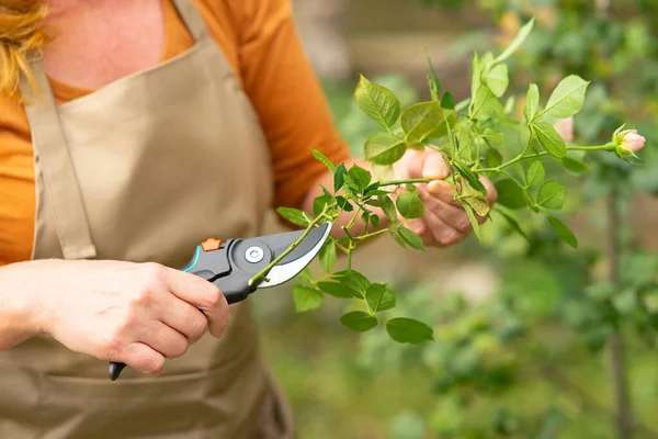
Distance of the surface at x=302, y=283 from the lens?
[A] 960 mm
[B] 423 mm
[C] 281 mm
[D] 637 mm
A
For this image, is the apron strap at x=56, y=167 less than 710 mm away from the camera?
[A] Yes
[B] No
B
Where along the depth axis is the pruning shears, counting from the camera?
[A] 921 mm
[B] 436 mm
A
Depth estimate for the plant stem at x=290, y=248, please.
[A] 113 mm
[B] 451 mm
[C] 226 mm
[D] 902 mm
D
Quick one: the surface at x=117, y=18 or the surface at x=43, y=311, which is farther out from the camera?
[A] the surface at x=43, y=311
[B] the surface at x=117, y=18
B
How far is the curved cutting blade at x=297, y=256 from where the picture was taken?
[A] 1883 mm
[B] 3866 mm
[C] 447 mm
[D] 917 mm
D
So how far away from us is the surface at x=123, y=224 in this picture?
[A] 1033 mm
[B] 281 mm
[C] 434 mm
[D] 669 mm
A
